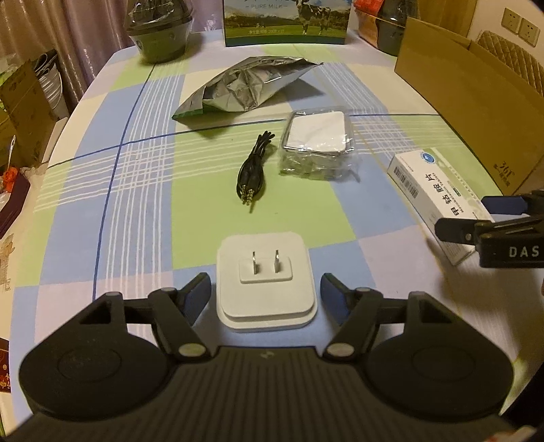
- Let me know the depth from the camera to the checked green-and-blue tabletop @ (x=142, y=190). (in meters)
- 0.227 metres.
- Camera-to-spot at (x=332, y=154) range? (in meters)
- 0.216 metres.
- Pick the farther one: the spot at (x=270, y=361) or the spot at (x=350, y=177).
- The spot at (x=350, y=177).
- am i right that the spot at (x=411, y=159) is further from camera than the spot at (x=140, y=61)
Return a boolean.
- False
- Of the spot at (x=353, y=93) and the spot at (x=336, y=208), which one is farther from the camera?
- The spot at (x=353, y=93).
